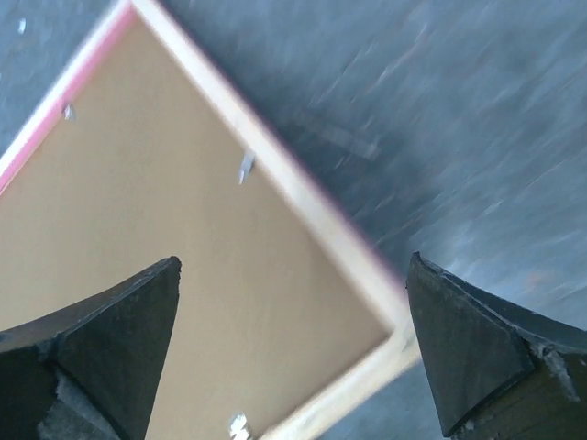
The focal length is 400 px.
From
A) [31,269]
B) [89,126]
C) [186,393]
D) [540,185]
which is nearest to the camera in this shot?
[540,185]

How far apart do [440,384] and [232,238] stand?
0.22m

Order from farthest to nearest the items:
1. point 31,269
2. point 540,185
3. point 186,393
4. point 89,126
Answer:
point 31,269 > point 89,126 > point 186,393 > point 540,185

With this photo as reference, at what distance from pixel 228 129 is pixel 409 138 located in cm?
13.6

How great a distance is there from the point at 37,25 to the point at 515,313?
0.43 m

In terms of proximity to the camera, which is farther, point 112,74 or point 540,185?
point 112,74

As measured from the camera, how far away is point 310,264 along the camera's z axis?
0.29 meters

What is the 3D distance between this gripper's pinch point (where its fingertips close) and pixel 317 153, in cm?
15.9

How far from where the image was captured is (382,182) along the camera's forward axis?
11.12 inches

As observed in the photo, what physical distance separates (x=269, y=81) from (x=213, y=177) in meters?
0.09

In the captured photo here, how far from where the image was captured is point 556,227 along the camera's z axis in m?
0.26

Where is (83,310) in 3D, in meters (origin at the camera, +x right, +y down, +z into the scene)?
(-0.050, 0.022, 0.094)

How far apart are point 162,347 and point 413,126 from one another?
21.9 cm

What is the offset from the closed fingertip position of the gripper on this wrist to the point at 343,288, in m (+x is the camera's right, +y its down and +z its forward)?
(0.037, 0.033, 0.141)

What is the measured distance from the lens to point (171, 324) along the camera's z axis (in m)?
0.14

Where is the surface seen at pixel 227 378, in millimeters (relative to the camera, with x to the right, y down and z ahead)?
(-52, 124, 311)

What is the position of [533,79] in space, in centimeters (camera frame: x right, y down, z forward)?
(15.5, -9.1, 25.3)

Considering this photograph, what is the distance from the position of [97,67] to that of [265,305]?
0.25 metres

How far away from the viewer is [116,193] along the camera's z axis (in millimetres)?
341

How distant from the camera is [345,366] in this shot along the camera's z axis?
28.4cm

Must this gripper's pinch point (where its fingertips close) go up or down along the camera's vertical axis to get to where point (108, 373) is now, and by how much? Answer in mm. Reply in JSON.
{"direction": "down", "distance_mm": 19}

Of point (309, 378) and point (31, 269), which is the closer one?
point (309, 378)

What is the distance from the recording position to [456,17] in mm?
263

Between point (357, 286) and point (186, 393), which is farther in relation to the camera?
point (186, 393)

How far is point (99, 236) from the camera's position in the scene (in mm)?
349

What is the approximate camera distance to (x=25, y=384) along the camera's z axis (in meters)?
0.06

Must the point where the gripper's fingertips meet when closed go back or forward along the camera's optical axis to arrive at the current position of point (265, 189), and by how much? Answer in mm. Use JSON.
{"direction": "forward", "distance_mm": 152}
